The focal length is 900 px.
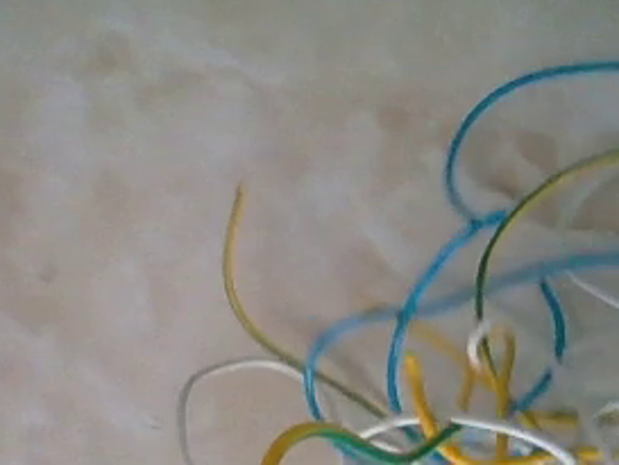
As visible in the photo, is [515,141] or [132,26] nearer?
[515,141]

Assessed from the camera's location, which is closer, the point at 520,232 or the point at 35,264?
the point at 520,232

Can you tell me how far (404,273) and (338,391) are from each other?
33mm

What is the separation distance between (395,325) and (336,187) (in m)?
0.039

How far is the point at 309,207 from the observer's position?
0.231 m

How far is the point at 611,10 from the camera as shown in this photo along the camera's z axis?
21.1 cm

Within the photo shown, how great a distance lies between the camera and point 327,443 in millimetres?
215

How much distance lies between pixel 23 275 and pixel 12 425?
4.4cm

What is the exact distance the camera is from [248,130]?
0.798ft

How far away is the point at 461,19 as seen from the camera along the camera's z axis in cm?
22.5

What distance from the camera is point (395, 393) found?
0.211 meters

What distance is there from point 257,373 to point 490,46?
0.099 meters

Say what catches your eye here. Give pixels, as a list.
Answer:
- cables (583,407)

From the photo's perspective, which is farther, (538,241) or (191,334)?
(191,334)

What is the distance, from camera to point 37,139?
27.3 cm

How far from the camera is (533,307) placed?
0.203 metres

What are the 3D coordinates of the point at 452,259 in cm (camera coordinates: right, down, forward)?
(3.3, 0.7, 21.3)

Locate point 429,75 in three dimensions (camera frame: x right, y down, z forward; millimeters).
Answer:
(29, -39, 225)
